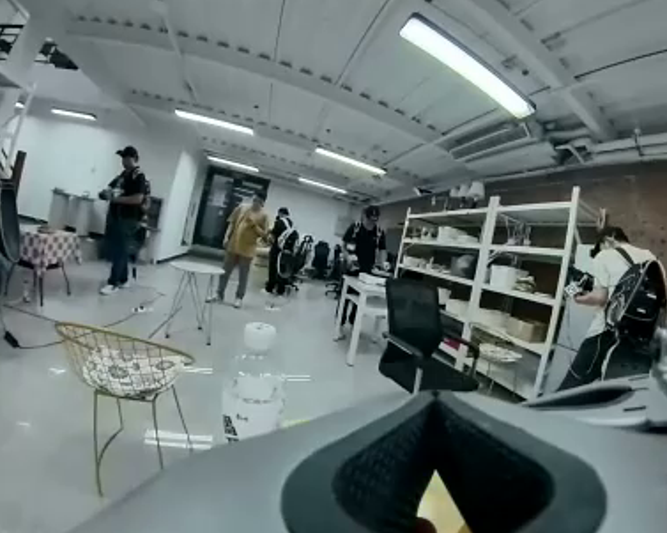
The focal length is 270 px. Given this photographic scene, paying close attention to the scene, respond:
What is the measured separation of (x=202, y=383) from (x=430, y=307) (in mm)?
1708

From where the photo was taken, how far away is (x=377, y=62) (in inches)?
86.72

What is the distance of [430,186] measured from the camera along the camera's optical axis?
4.55m

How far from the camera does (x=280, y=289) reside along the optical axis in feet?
16.75

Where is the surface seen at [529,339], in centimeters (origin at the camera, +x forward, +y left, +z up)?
(178.6, -160.2, -64.6)

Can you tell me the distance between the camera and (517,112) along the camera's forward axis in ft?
5.26

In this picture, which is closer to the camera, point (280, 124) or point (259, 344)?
point (259, 344)

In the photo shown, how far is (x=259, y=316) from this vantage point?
3.61 m

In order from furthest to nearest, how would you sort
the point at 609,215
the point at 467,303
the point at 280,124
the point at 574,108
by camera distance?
the point at 280,124, the point at 467,303, the point at 609,215, the point at 574,108

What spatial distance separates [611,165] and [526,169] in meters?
1.08

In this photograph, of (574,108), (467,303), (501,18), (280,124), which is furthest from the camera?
(280,124)

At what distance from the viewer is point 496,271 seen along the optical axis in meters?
2.29

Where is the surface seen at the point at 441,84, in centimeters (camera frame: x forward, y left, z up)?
(217.3, -94.8, 183.3)

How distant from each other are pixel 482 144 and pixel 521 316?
82.47 inches

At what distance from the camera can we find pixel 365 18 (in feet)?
5.54

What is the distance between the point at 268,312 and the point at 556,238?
12.332 ft

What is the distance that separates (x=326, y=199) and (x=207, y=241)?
8.880ft

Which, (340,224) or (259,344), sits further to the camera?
(340,224)

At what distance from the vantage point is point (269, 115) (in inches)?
163.64

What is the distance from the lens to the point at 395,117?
9.804 ft

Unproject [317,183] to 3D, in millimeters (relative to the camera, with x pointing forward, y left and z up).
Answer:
(5405, 363, 1663)

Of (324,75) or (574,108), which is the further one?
(324,75)

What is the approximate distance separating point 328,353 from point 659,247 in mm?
3306
